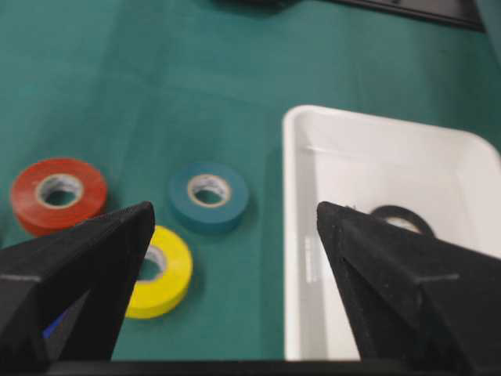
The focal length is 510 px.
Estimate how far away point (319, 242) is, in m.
0.446
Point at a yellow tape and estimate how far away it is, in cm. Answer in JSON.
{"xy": [155, 297], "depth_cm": 36.8}
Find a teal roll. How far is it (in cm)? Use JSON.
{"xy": [207, 193], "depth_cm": 46.0}
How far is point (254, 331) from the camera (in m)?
0.385
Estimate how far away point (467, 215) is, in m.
0.502
